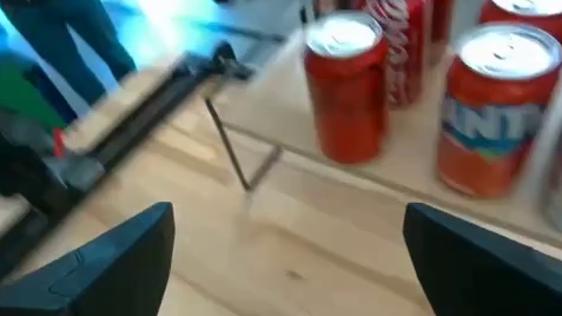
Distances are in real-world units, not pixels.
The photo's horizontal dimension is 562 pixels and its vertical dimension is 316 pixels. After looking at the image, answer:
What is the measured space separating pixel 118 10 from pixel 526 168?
135.73 inches

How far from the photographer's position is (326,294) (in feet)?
1.441

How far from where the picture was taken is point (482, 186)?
29.7 cm

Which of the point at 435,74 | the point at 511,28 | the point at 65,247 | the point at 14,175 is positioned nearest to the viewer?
the point at 511,28

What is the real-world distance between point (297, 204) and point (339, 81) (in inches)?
10.68

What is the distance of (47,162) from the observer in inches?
22.28

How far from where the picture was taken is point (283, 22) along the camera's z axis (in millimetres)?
2394

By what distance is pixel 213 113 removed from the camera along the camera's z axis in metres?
0.446

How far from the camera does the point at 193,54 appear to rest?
30.87 inches

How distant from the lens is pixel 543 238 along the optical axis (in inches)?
11.41

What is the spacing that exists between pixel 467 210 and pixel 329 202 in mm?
220

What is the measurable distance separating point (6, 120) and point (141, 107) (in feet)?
0.858

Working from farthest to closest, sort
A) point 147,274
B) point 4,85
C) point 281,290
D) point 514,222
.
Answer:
point 4,85 → point 281,290 → point 514,222 → point 147,274

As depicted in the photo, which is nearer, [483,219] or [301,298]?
[483,219]

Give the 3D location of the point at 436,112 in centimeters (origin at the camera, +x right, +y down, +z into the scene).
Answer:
(15.2, -4.4, 38.2)

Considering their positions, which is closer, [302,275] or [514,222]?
[514,222]

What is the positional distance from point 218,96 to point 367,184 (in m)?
0.336

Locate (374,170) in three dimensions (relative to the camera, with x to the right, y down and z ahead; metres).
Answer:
(0.085, 0.011, 0.356)

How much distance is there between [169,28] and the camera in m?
2.713

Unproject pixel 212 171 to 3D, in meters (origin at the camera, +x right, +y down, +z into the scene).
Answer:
(-0.107, 0.021, 0.597)

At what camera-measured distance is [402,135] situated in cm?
37.5

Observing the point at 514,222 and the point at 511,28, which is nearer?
the point at 511,28

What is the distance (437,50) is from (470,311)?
377 millimetres
